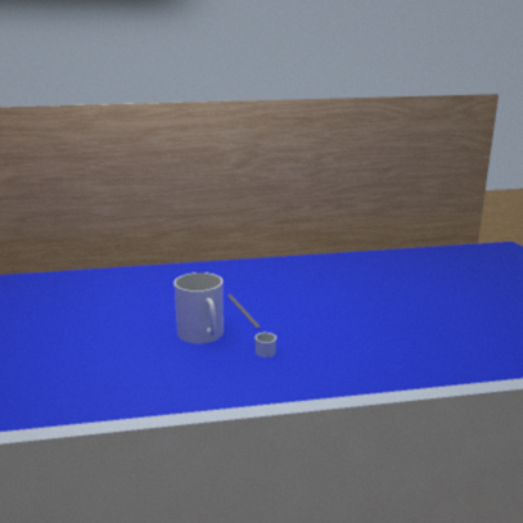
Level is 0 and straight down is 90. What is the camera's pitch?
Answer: 20 degrees
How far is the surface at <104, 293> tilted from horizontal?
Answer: 0 degrees
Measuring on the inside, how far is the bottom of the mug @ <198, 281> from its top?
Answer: 109 millimeters
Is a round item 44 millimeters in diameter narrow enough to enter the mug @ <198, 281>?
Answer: yes
